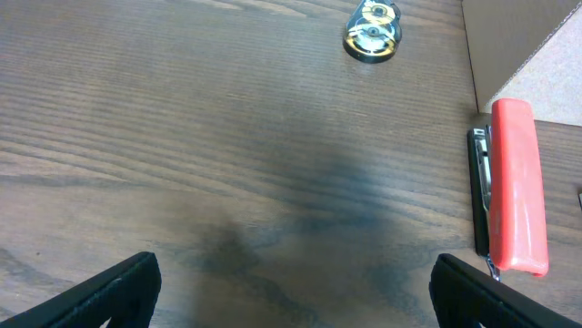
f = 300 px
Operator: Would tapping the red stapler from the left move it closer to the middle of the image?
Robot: no
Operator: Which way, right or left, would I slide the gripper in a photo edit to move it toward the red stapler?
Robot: right
